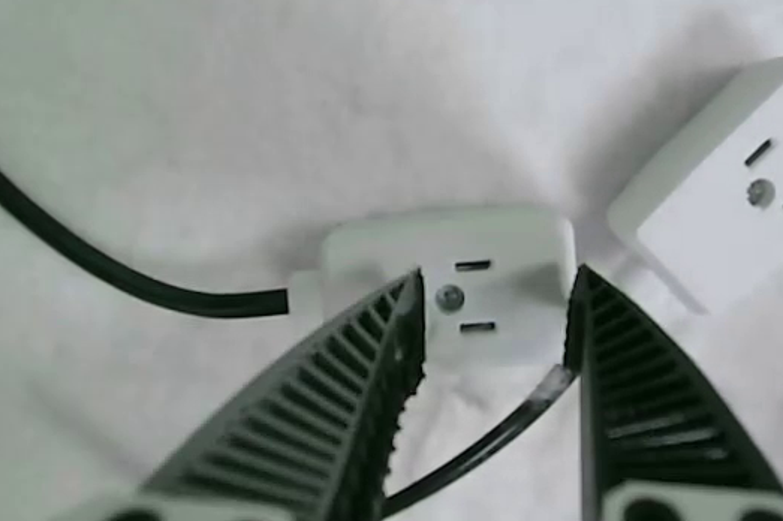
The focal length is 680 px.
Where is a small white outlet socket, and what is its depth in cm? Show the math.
Pixel: (499, 265)
Edges: (430, 213), (437, 362)
Size in pixels = √((437 − 430)² + (362 − 213)²) = 149 px
True size ≈ 2.8 cm
Depth = focal length × true size / size in pixels = 680 × 2.8 / 149 = 12.8 cm
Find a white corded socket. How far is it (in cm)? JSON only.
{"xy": [774, 156], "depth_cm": 12.5}
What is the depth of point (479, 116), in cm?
13.9
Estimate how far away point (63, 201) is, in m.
0.14
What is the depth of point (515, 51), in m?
0.14
